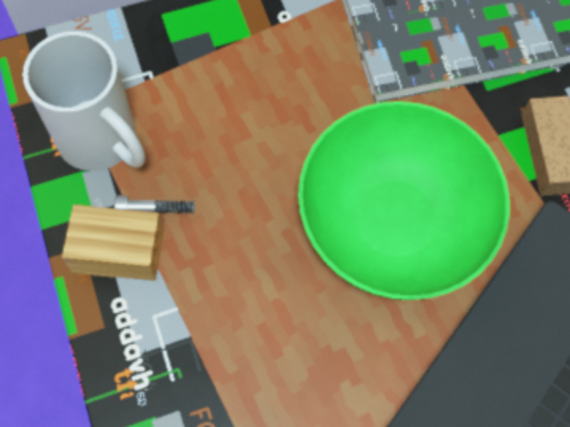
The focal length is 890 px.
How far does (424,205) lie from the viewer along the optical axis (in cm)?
76.1

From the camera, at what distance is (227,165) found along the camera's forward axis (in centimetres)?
77.5

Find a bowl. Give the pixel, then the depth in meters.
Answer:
[404, 200], 0.762 meters

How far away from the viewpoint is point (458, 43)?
0.802 m

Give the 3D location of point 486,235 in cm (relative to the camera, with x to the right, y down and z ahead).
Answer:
(16.5, 1.8, 72.2)

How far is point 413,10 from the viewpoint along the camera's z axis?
81.4 centimetres

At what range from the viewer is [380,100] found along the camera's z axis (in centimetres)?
79.9

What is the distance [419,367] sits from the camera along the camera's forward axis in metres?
0.717

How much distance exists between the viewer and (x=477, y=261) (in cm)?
71.0

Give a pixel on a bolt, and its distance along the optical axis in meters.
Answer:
(154, 205), 0.745 meters

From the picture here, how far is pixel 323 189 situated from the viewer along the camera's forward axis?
745mm
